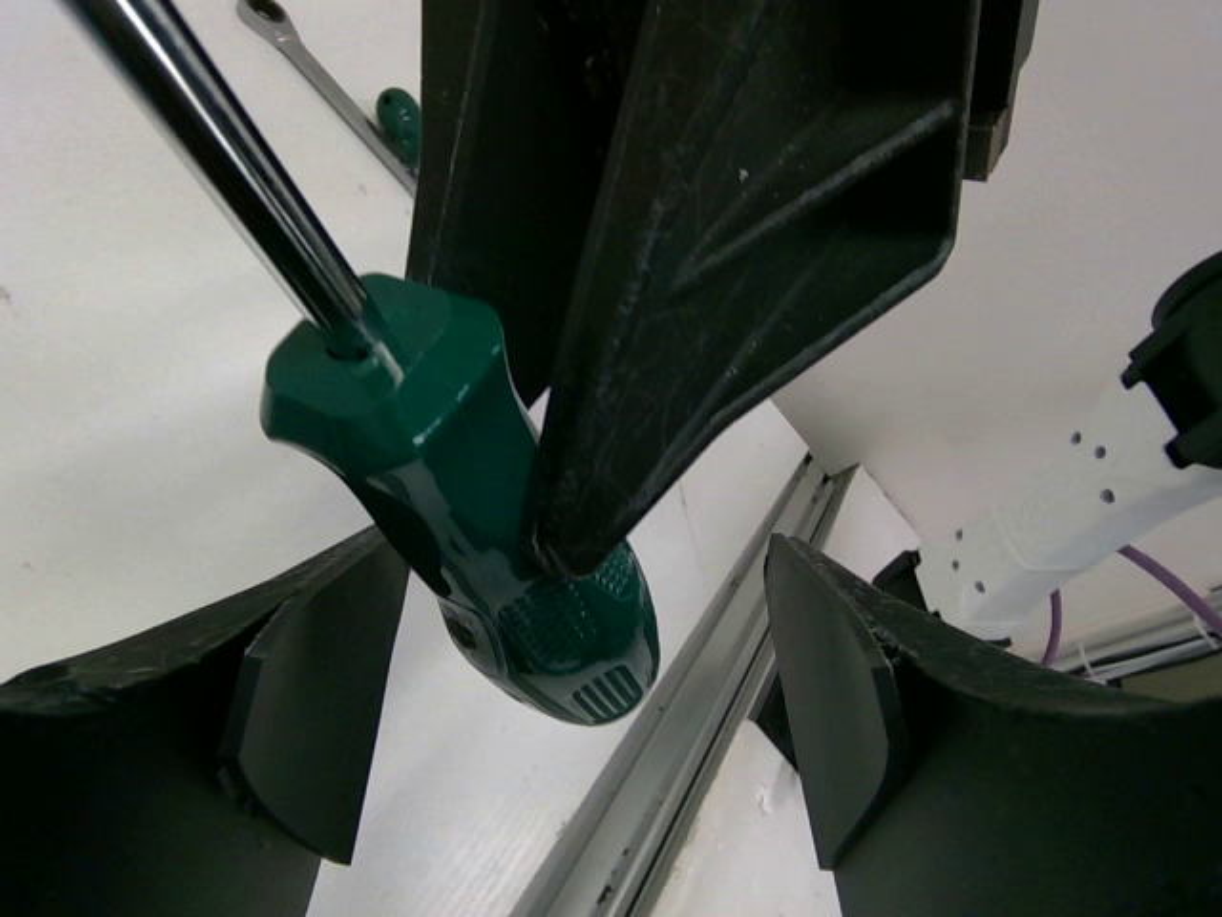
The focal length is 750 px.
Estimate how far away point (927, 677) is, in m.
0.076
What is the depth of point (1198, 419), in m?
0.331
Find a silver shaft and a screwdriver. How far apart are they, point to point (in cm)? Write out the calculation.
Silver shaft: pixel (146, 37), depth: about 4.7 cm
Screwdriver: pixel (388, 386), depth: about 6.8 cm
Gap across the image: about 2.2 cm
Depth gap = 6.8 - 4.7 = 2.1 cm
Straight-line distance = sqrt(gap across the image^2 + depth gap^2) = sqrt(2.2^2 + 2.1^2) = 3.0 cm
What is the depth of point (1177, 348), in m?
0.334
